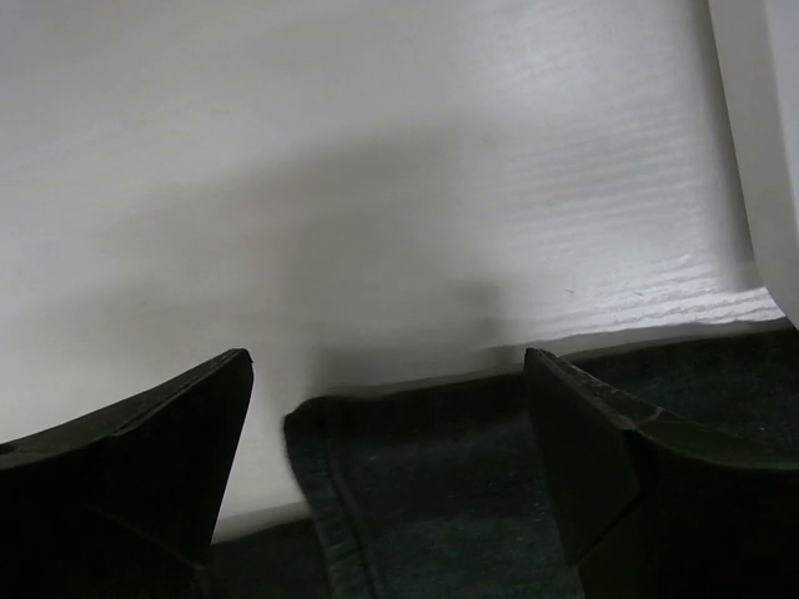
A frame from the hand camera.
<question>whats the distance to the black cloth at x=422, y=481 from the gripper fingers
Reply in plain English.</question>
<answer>About 5.9 centimetres.</answer>
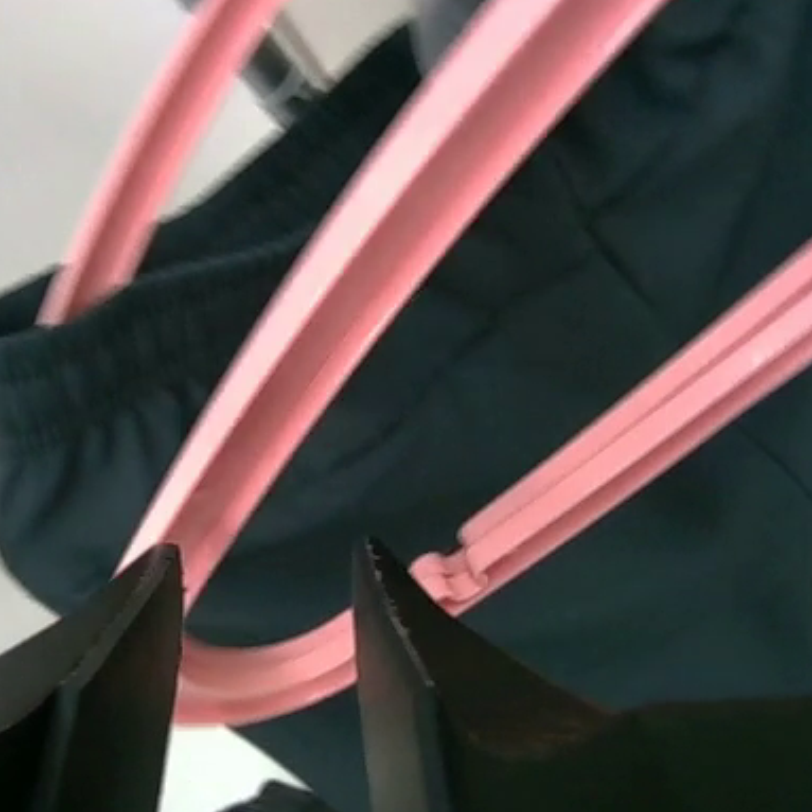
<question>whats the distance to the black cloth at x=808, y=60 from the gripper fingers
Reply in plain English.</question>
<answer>About 26.7 centimetres.</answer>
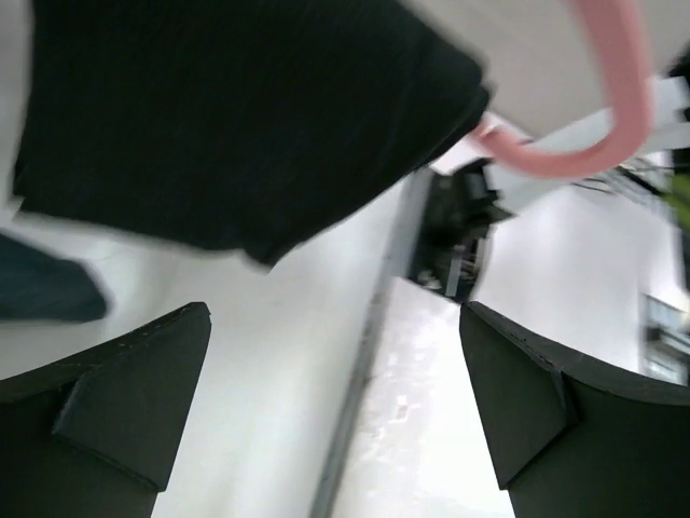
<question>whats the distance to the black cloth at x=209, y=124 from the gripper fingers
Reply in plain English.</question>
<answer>About 10.7 centimetres.</answer>
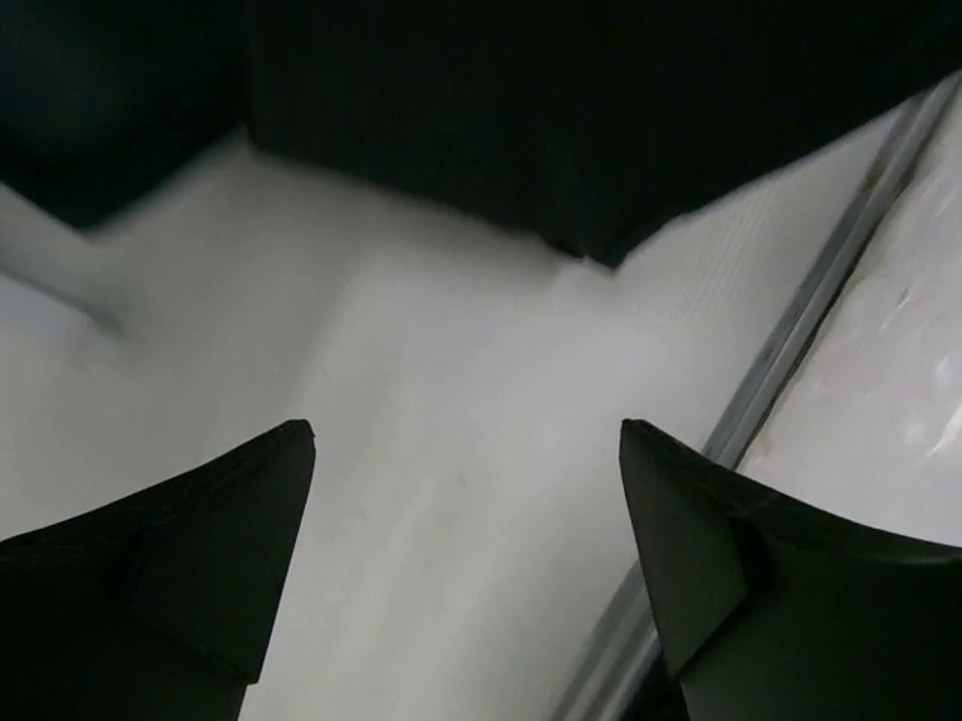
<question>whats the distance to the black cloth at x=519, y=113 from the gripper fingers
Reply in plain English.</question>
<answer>About 16.6 centimetres.</answer>
